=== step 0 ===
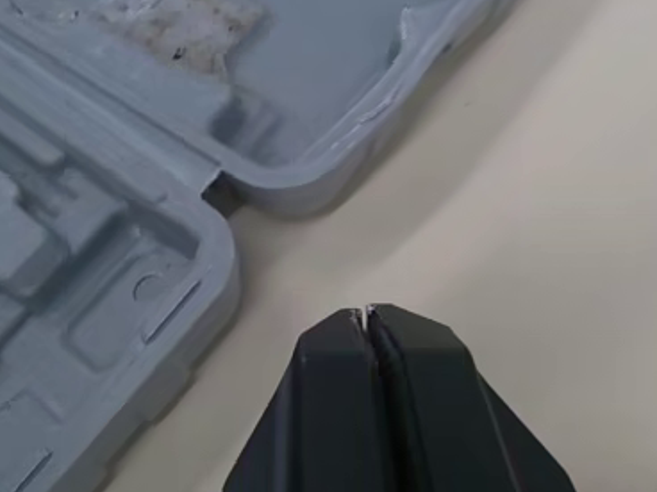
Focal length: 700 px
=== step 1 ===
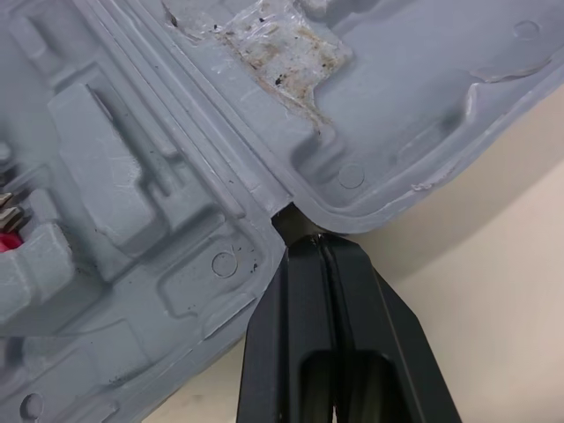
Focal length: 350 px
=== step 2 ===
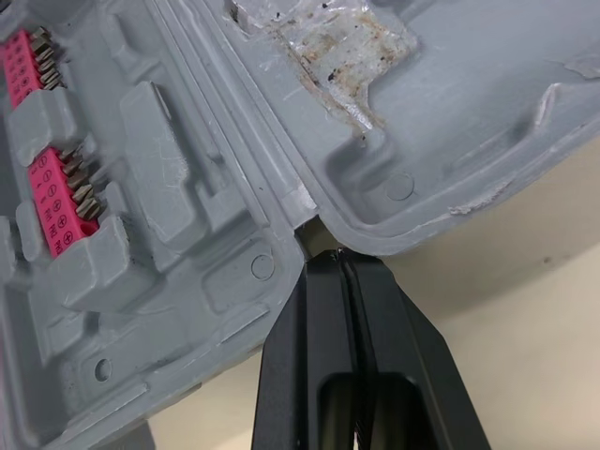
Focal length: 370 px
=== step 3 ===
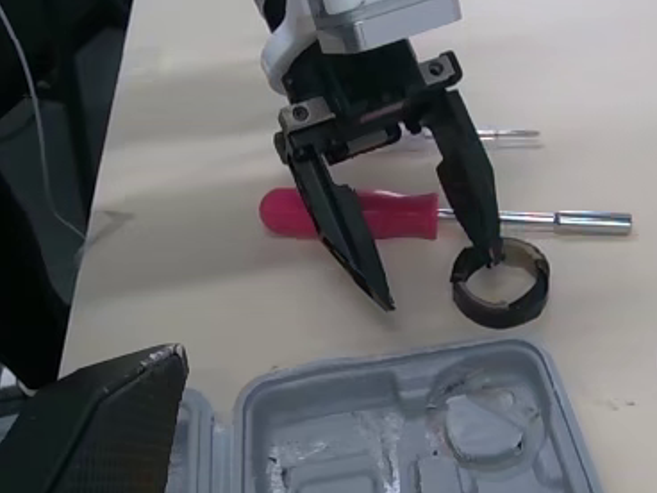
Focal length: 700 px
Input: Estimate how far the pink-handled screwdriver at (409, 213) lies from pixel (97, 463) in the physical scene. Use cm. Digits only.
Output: 26.3
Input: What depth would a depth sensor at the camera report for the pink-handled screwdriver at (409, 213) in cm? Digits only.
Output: 32.2
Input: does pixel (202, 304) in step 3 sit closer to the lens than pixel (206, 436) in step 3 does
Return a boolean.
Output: False
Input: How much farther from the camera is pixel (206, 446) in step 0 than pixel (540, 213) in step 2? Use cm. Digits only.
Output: 5.2
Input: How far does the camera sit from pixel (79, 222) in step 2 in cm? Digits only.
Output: 13.1
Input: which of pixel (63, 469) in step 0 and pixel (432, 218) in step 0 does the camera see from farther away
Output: pixel (432, 218) in step 0
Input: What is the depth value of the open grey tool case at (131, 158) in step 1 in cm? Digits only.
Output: 10.8
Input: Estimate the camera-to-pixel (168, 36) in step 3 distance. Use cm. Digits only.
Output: 51.7
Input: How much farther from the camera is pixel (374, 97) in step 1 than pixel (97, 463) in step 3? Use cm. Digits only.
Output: 4.3
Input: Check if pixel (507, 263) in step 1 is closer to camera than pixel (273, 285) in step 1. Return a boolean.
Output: False
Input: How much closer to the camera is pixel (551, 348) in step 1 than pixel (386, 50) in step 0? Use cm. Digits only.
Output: 9.8
